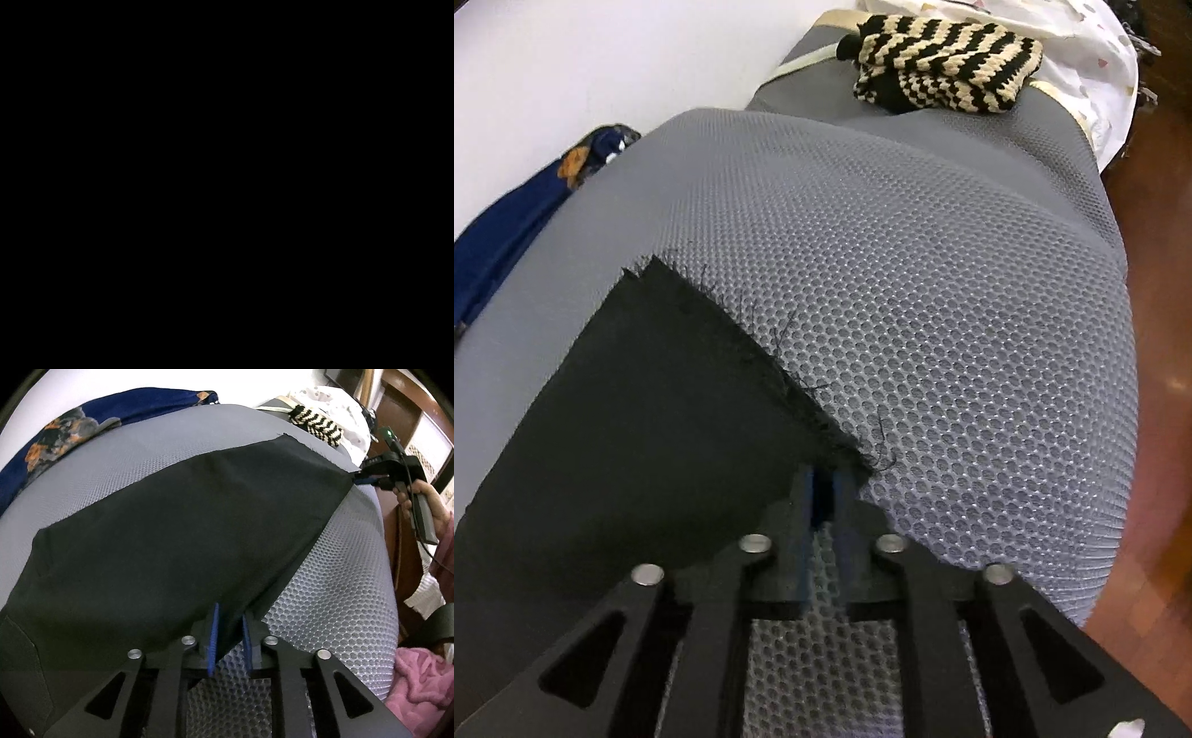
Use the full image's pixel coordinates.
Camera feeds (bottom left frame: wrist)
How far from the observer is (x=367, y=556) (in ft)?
0.533

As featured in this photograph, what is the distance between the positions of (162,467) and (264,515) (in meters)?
0.159

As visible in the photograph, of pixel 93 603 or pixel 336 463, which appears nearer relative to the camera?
pixel 93 603

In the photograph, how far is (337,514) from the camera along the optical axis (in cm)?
19.7

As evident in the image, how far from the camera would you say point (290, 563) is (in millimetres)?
148

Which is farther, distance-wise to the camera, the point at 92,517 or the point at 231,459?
the point at 231,459

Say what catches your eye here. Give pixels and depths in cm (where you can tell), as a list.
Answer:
- grey honeycomb-mesh cushion (335,596)
- black woven pants (170,528): 14.7 cm
- pink sleeve (445,551)
- dark blue flowered cloth (71,432)

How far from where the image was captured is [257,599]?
0.128 metres

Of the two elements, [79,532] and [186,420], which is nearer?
[79,532]

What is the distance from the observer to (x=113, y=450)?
0.230m

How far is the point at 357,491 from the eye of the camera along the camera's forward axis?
244mm

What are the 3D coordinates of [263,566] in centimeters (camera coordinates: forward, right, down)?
(14.1, 2.9, 0.4)

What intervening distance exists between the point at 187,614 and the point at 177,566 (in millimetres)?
38

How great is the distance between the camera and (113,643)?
0.321 ft

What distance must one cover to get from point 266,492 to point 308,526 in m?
0.061

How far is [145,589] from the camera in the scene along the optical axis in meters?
0.120

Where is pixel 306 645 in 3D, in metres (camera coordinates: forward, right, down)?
(0.114, 0.060, 0.064)

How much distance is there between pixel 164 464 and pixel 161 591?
7.37 inches
